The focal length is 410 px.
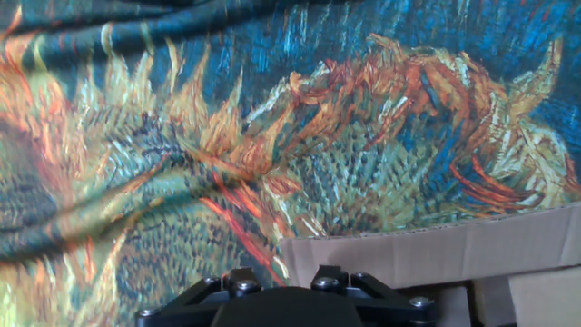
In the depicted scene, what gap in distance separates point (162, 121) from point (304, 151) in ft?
0.495

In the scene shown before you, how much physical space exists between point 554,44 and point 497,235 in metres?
0.242

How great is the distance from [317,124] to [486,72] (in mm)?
172

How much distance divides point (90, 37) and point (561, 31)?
0.453 metres

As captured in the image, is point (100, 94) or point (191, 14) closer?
point (191, 14)

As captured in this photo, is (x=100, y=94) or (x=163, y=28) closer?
(x=163, y=28)

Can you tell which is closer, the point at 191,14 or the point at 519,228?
the point at 519,228

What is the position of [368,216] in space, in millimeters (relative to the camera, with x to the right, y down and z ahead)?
(81, 81, 401)

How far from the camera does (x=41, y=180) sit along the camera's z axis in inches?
16.73

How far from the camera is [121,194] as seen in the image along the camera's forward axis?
397 mm

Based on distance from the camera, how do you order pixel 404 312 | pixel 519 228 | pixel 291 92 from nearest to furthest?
pixel 404 312 < pixel 519 228 < pixel 291 92

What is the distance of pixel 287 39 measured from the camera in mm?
400

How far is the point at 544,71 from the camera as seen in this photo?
1.253ft

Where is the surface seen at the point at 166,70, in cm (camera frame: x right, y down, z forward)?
(-12.7, -6.9, 41.1)

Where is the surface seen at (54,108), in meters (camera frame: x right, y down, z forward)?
(-0.248, -0.029, 0.420)

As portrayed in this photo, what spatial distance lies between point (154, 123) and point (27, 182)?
157 millimetres

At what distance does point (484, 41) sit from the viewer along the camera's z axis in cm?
38.6

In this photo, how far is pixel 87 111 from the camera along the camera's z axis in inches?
16.40

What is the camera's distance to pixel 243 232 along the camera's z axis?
411 millimetres

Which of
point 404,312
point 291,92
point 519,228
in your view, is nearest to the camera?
point 404,312

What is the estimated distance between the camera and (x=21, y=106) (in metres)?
0.424

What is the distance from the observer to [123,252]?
0.422m

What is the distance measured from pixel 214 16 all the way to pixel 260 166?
14.9 cm
